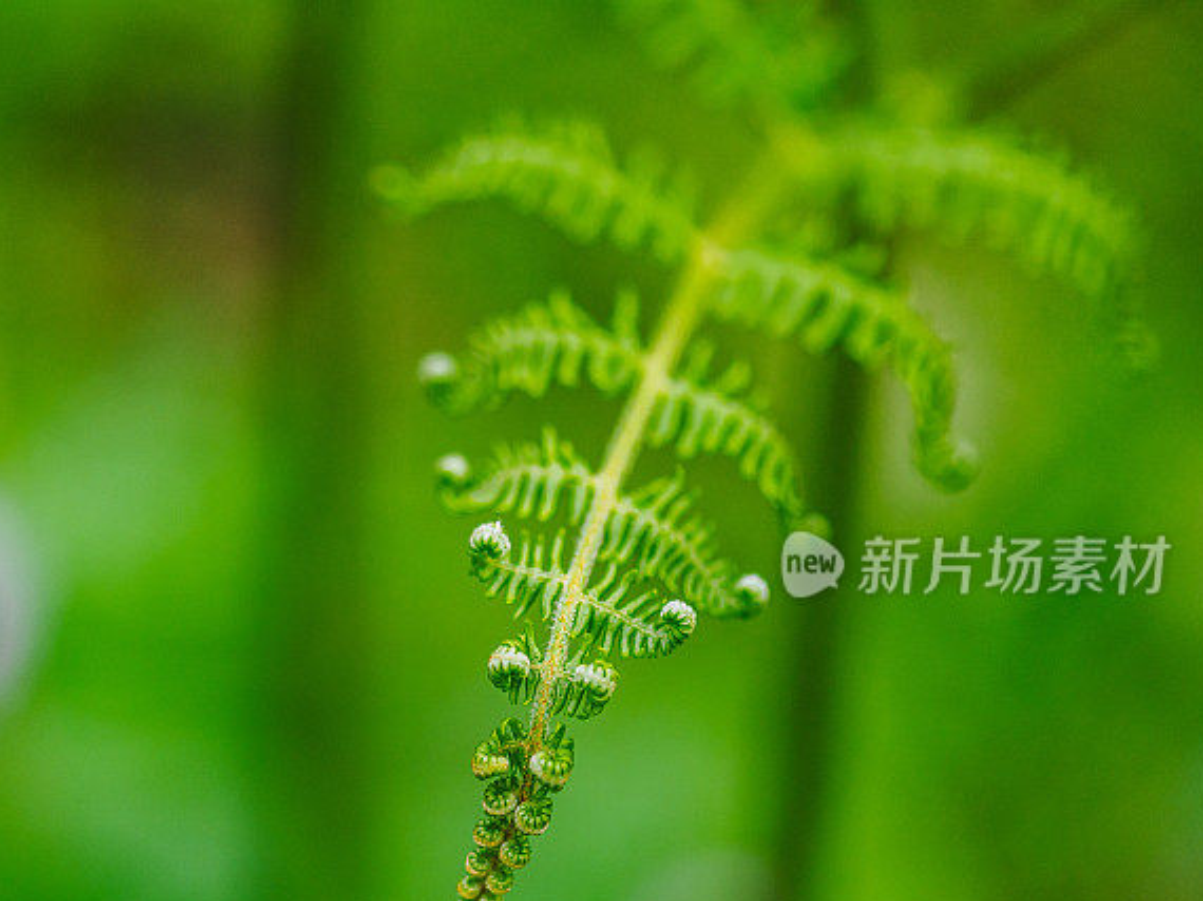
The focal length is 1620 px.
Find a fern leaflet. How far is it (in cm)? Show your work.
Position in the image: (556, 184)
Opposite edges: (378, 171), (691, 209)
Size in the image = sqrt((691 - 378)**2 + (209 - 171)**2) = 315 px
True size ~ 3.0 cm
Distance from the camera = focal length * true size / size in the image = 1620 * 3.0 / 315 = 15.4 cm
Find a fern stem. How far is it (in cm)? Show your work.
Position in the image: (642, 412)
Opposite edges: (528, 741), (777, 138)
Size in the image = sqrt((777 - 528)**2 + (741 - 138)**2) = 652 px
True size ~ 6.0 cm
Distance from the camera = focal length * true size / size in the image = 1620 * 6.0 / 652 = 14.9 cm
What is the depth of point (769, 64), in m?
0.156
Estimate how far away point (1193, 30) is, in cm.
21.9
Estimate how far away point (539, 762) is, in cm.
12.8
